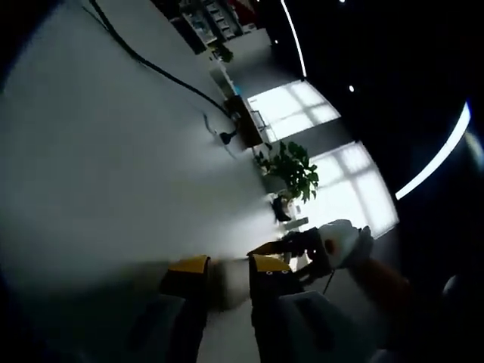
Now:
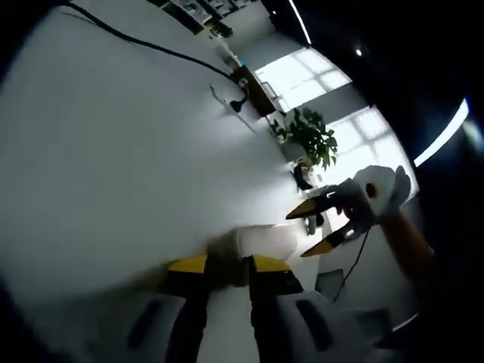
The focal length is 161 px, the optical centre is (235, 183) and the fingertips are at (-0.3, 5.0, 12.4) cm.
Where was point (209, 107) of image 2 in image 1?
[200, 136]
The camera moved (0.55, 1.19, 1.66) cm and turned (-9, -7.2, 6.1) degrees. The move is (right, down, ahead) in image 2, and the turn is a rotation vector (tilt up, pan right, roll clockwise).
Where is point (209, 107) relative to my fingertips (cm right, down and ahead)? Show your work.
Match in image 1: (200, 136)
Lens distortion: small
With the camera's turn undone = (200, 136) rotated by (9, 7.2, -6.1) degrees = (213, 112)
Parallax in y = 112 - 107 = 5 px, too small to triangulate
Depth ~ 28.0 cm
Right of the camera ~ -4.9 cm
Down from the camera ~ -14.4 cm
Offset = (right, down, depth) - fingertips = (-4.9, -14.4, 28.0) - (-0.3, 5.0, 12.4) = (-4.6, -19.4, 15.6) cm
Would closing now pinch that exact spot? no
